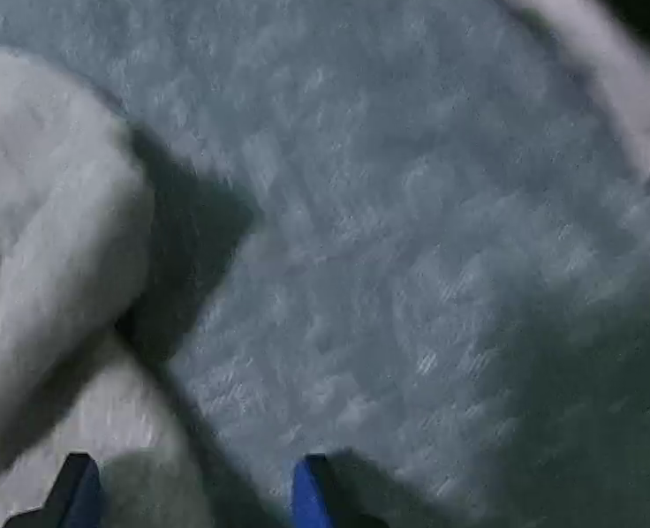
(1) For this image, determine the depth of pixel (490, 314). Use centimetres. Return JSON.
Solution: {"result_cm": 13.8}
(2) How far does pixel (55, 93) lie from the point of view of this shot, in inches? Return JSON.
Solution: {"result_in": 7.3}
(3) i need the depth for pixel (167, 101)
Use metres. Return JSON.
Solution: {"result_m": 0.193}
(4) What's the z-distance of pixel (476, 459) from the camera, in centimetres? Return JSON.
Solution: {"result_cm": 12.6}
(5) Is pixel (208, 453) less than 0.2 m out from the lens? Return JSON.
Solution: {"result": true}
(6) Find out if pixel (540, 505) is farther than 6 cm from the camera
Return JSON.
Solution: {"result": true}
